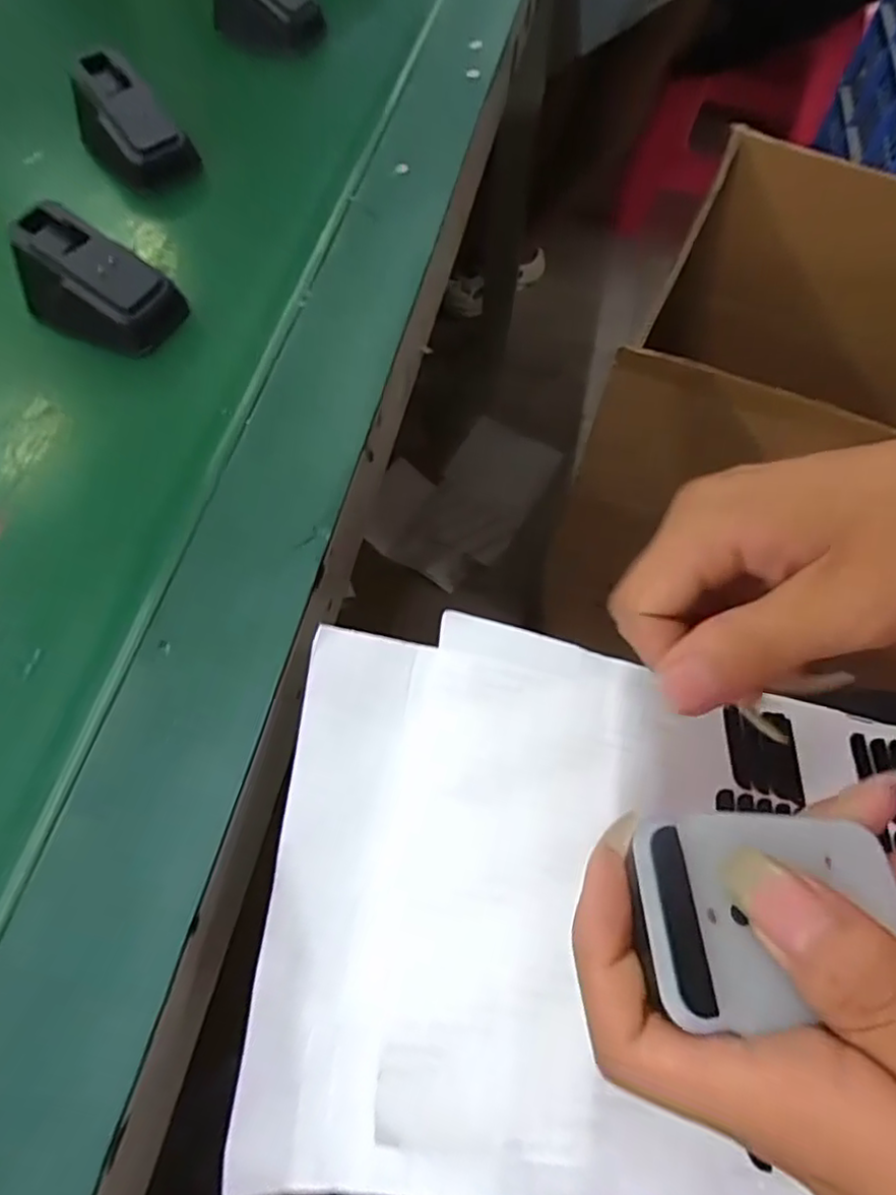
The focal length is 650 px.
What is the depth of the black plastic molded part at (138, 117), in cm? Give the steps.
Edges: (80, 57), (178, 181)
True size ≈ 8.7 cm
Size in the image = sqrt((178 - 80)^2 + (181 - 57)^2) = 158 px
Distance = focal length * true size / size in the image = 650 * 8.7 / 158 = 35.8 cm
